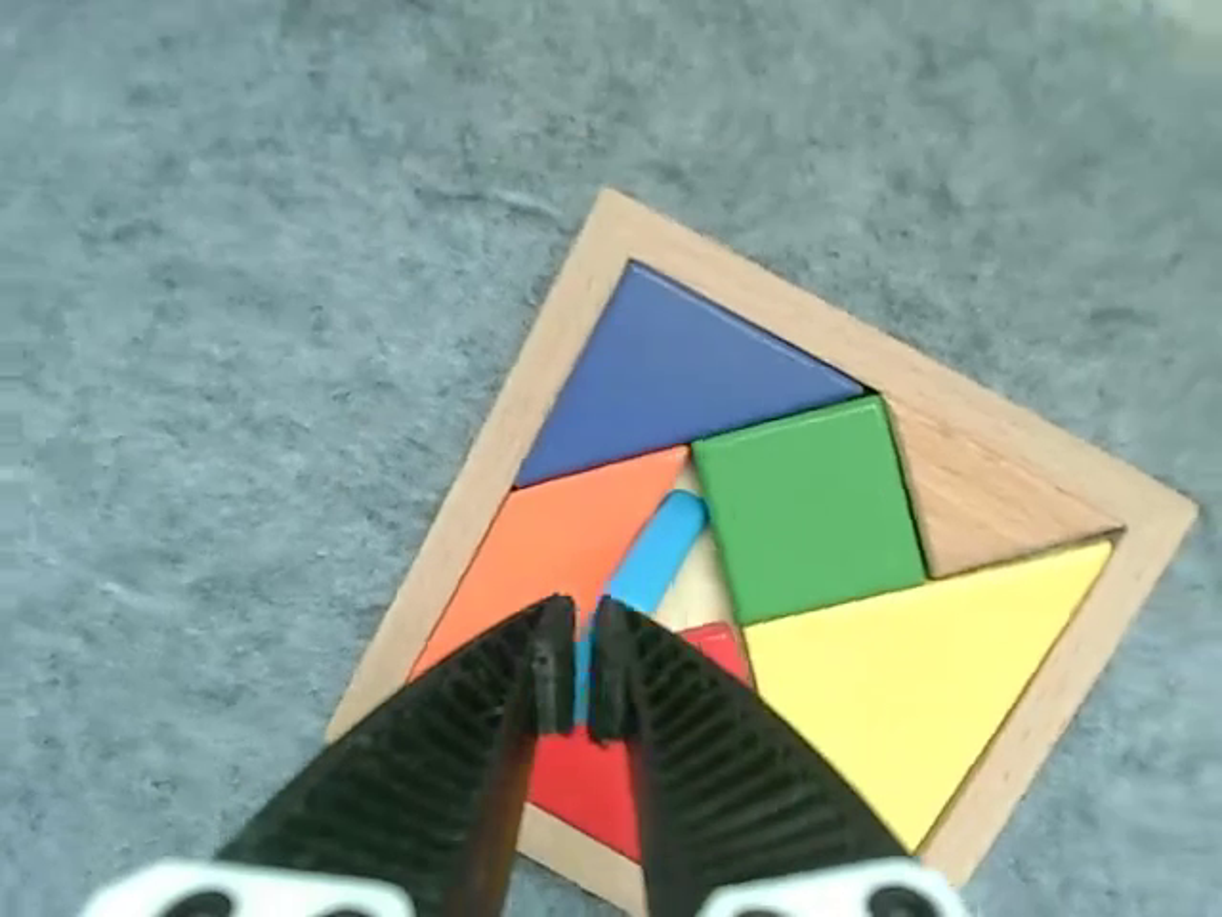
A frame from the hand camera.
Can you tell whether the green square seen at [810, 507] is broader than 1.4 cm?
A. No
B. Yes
B
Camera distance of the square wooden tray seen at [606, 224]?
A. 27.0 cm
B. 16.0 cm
B
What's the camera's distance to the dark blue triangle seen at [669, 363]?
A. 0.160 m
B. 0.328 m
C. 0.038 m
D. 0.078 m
A
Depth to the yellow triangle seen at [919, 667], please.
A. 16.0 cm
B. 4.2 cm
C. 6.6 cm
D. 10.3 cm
A
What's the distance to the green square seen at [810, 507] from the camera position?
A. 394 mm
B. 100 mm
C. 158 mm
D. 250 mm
C
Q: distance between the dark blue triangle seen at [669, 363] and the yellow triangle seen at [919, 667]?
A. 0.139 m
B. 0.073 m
B
